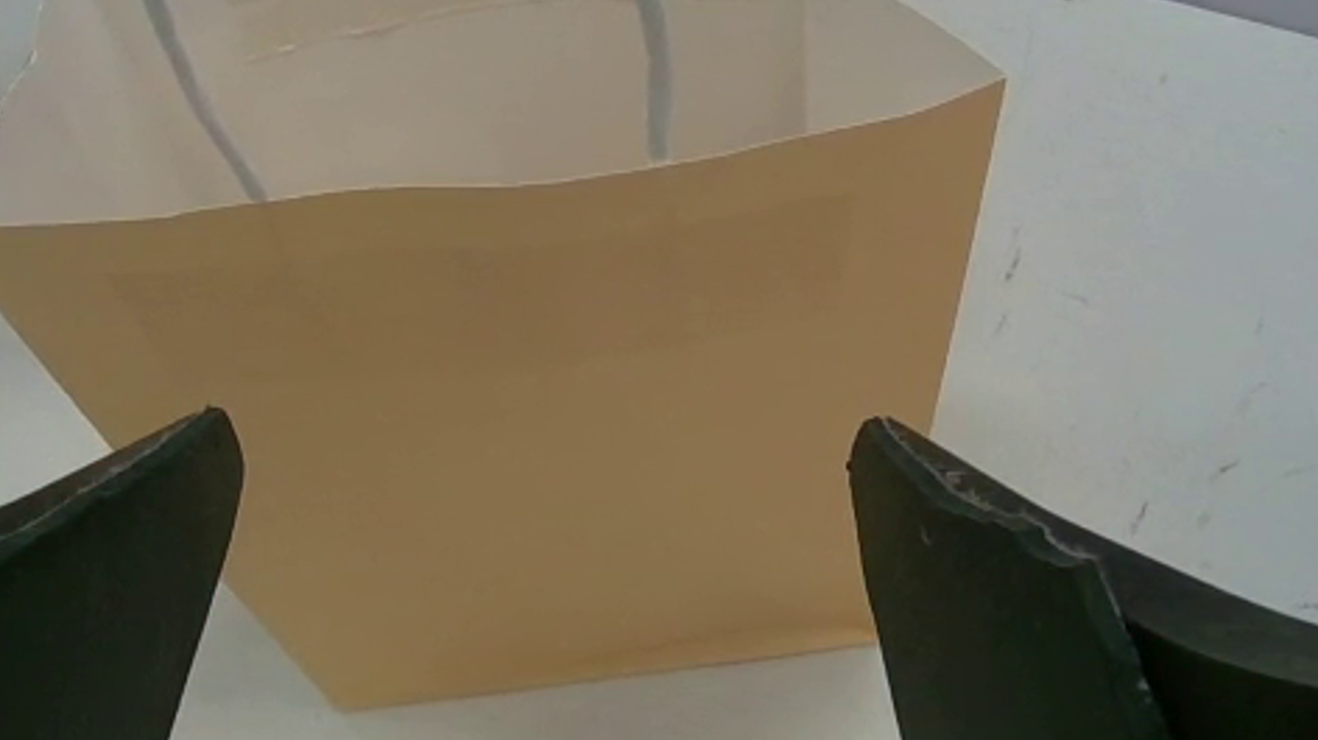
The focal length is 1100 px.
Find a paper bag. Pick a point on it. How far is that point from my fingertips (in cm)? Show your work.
Where the fingertips would meet: pixel (543, 443), depth ≈ 14.9 cm
Paper bag: pixel (548, 375), depth ≈ 25.9 cm
Forward = object depth − fingertip depth = 25.9 − 14.9 = 11.0 cm
Right of the fingertips ≈ -0.4 cm
Down from the fingertips ≈ -0.4 cm
Total distance = √(forward² + right² + down²) = √(11.0² + (-0.4)² + (-0.4)²) = 11.0 cm
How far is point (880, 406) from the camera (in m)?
0.281
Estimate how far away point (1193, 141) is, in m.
0.551
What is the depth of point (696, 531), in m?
0.325
